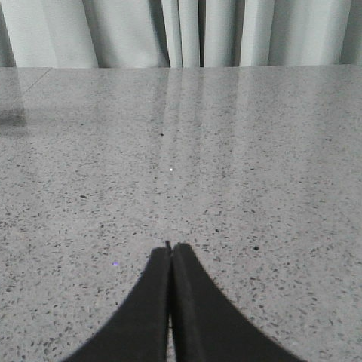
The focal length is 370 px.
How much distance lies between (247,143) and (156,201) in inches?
4.94

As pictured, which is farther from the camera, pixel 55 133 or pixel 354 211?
pixel 55 133

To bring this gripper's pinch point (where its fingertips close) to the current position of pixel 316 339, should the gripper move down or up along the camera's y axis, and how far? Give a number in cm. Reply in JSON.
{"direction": "down", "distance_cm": 4.3}

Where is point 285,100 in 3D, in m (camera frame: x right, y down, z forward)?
(0.126, -0.098, 0.449)

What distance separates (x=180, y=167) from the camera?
1.013 ft

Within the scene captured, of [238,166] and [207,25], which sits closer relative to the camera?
[238,166]

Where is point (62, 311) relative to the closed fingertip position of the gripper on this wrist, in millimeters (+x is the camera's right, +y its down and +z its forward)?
(-56, 35, 66)

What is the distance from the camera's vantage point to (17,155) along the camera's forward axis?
0.33m

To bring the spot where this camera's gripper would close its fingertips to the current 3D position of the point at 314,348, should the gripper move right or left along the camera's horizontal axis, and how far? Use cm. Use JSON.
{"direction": "right", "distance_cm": 6.1}

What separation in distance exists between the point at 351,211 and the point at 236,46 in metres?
0.42

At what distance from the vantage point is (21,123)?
1.280 feet

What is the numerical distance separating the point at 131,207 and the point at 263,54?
43.6cm

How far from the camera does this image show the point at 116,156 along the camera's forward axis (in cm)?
32.5

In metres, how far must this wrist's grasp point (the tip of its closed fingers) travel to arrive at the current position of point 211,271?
0.09

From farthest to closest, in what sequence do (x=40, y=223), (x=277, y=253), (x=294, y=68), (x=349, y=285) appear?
(x=294, y=68) > (x=40, y=223) > (x=277, y=253) > (x=349, y=285)

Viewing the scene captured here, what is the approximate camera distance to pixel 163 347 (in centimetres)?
6.5

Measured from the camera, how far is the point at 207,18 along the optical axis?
571 millimetres

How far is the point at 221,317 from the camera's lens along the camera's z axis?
0.246ft

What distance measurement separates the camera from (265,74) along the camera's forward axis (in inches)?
21.30

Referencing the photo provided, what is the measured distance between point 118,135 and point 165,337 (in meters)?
0.31

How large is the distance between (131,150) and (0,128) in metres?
0.15

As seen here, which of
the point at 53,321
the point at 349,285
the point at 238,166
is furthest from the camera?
the point at 238,166

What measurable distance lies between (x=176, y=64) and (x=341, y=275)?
469 mm

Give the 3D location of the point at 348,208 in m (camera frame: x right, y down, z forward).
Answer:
(0.115, 0.019, 0.259)

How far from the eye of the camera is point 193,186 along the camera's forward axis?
0.929 feet

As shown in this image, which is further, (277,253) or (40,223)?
(40,223)

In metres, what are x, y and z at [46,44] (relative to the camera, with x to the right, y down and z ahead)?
(-0.207, -0.211, 0.563)
